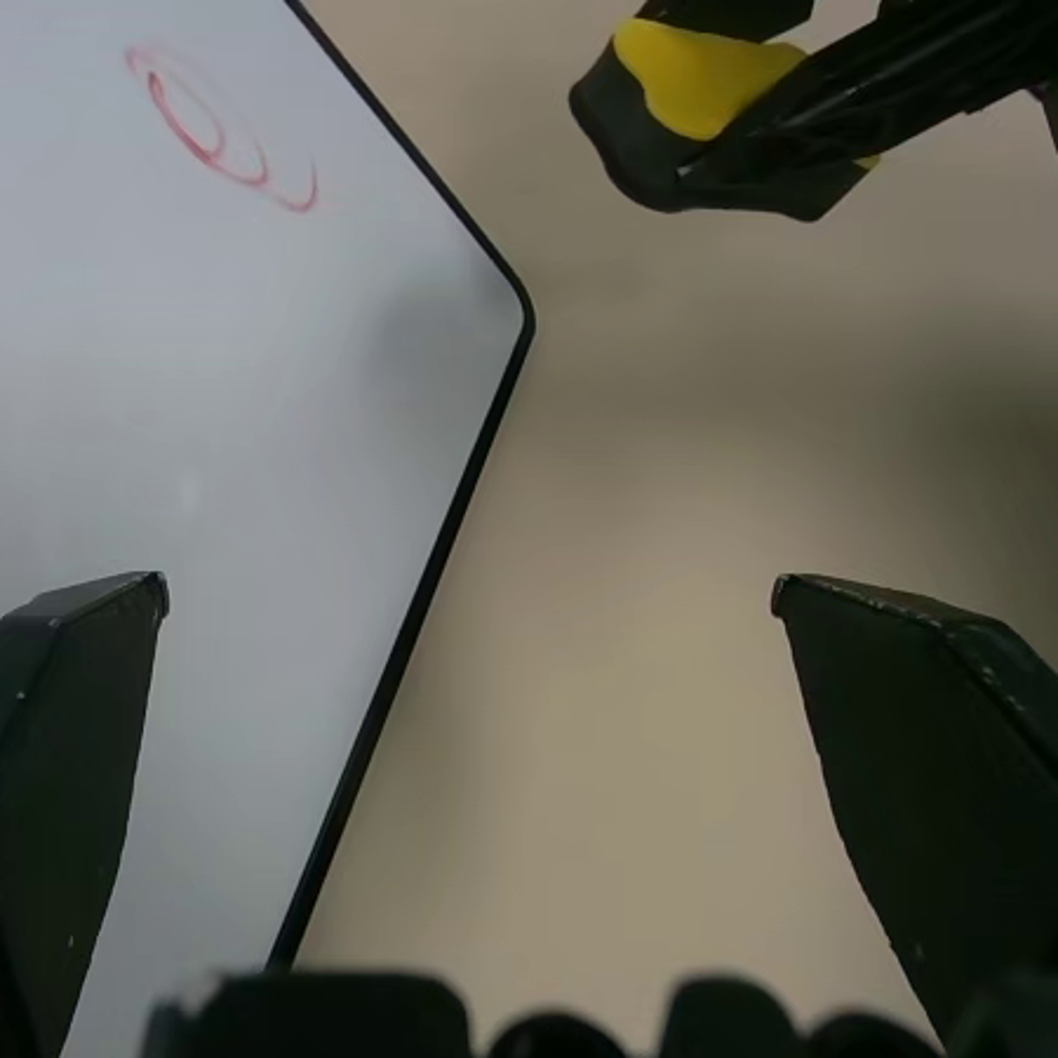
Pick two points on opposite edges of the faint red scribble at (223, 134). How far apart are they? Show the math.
Actual span ≈ 5.2 cm
Opposite edges: (126, 52), (311, 208)
Apparent span = √((311 − 126)² + (208 − 52)²) = 242 px
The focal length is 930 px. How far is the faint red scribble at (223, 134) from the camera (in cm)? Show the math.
Depth = focal length × actual span ÷ apparent span = 930 × 5.2 ÷ 242 = 20.0 cm
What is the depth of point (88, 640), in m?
0.079
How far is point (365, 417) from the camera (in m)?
0.218
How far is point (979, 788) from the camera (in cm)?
6.9
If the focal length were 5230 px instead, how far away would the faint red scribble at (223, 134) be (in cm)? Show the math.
Depth = focal length × actual span ÷ apparent span = 5230 × 5.2 ÷ 242 = 112.4 cm
